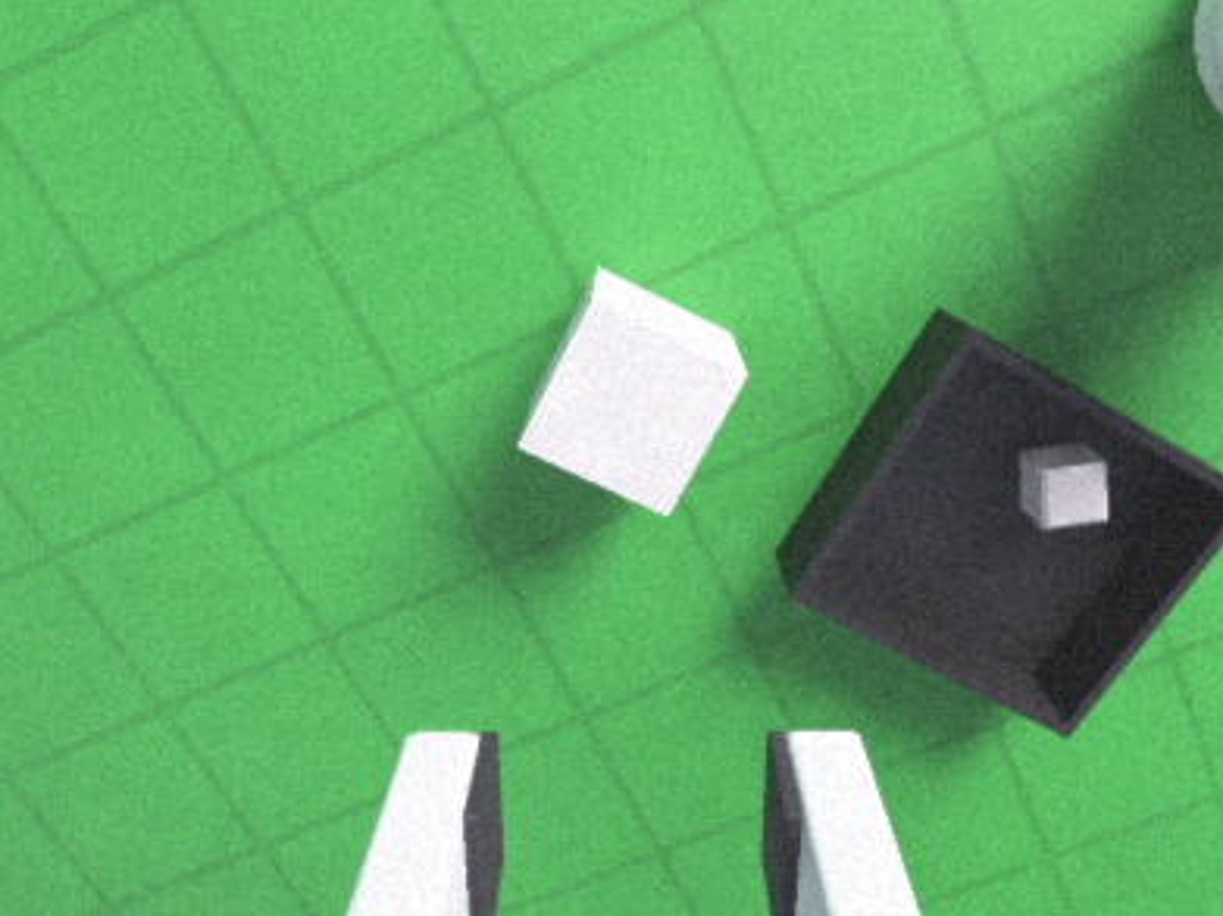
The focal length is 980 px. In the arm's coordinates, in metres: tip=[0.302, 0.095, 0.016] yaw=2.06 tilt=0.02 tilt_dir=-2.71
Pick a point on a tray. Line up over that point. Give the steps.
Tray: pixel (977, 542)
Going straight down, the gripper lands at: (632, 482)
Offset right in the picture: about 0.101 m
Offset up in the picture: about -0.034 m
Picture right, in the arm's axes = (cos(yaw), sin(yaw)) = (cos(2.06), sin(2.06)) = (-0.470, 0.883)
Picture up, in the arm's axes = (-sin(yaw), cos(yaw)) = (-0.883, -0.470)
Move = offset right * picture right + offset up * picture up = 0.101 * (-0.470, 0.883) + (-0.034) * (-0.883, -0.470) = (-0.017, 0.105) m
New position = tip + move = (0.302, 0.095) + (-0.017, 0.105) = (0.285, 0.200) m
Distance to move = sqrt((-0.017)^2 + 0.105^2) = 0.106 m
Lined up before the move (within 0.02 m)? 0.106 >= 0.02, so no
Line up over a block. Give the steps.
Block: pixel (1065, 486)
Going straight down, the gripper lands at: (632, 482)
Offset right in the picture: about 0.116 m
Offset up in the picture: about -0.010 m
Picture right, in the arm's axes = (cos(yaw), sin(yaw)) = (cos(2.06), sin(2.06)) = (-0.470, 0.883)
Picture up, in the arm's axes = (-sin(yaw), cos(yaw)) = (-0.883, -0.470)
Move = offset right * picture right + offset up * picture up = 0.116 * (-0.470, 0.883) + (-0.010) * (-0.883, -0.470) = (-0.046, 0.107) m
New position = tip + move = (0.302, 0.095) + (-0.046, 0.107) = (0.256, 0.202) m
Distance to move = sqrt((-0.046)^2 + 0.107^2) = 0.116 m
Lined up before the move (within 0.02 m)? 0.116 >= 0.02, so no
